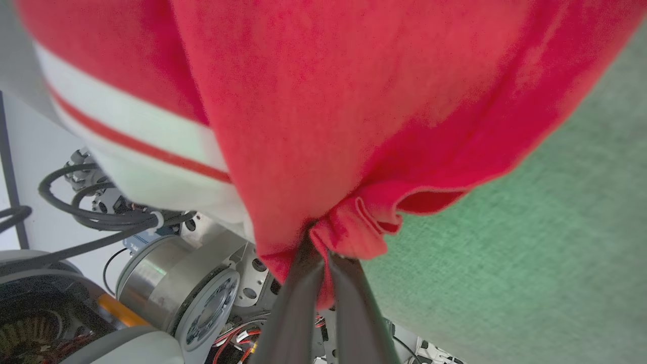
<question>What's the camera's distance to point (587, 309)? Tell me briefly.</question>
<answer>Roughly 9.4cm.</answer>
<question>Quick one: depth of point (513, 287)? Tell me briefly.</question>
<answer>About 10.6cm from the camera.</answer>
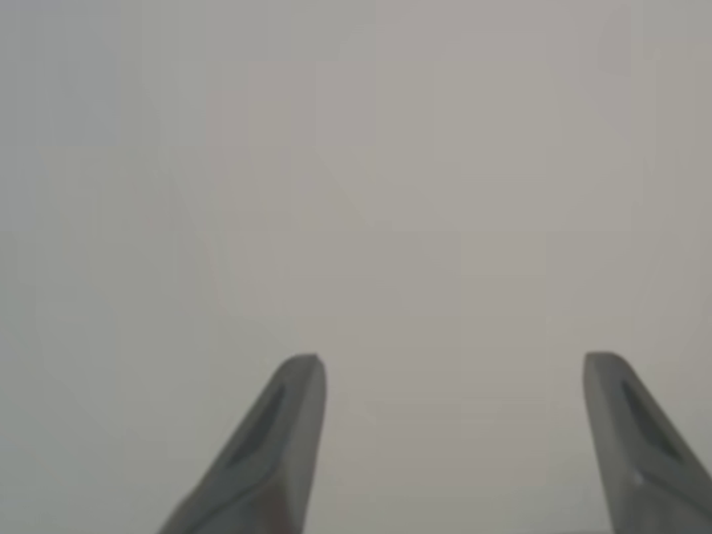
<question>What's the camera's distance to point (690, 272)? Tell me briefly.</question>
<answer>Roughly 50.7cm.</answer>
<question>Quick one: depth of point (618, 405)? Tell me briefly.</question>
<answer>About 8.7cm from the camera.</answer>
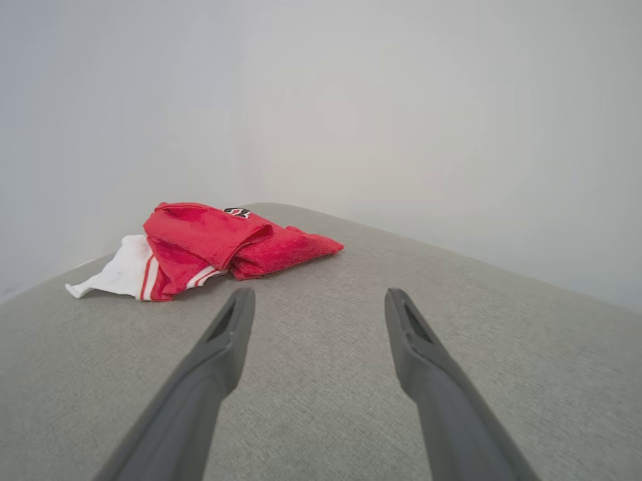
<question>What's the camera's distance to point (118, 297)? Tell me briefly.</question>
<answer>Roughly 37.0cm.</answer>
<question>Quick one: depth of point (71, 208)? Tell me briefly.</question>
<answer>About 85.6cm from the camera.</answer>
